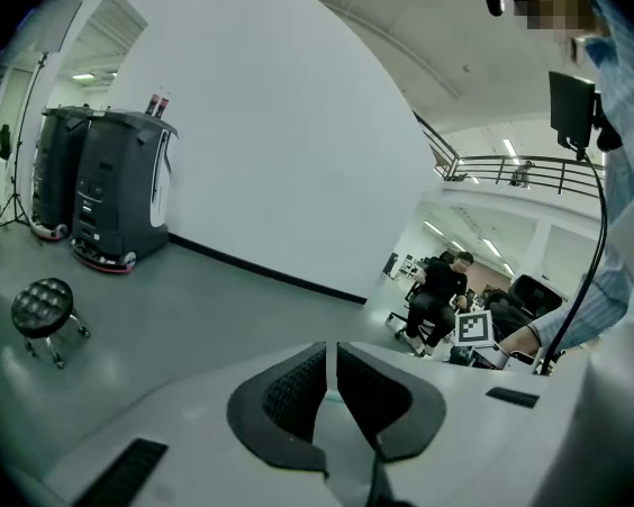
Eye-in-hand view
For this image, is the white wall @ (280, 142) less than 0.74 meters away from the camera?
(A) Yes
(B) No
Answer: B
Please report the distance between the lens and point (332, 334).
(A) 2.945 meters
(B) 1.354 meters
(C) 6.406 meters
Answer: B
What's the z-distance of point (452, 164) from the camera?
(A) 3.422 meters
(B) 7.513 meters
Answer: A
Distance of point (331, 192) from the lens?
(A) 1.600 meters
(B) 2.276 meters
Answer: A
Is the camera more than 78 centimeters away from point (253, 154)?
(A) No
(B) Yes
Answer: B
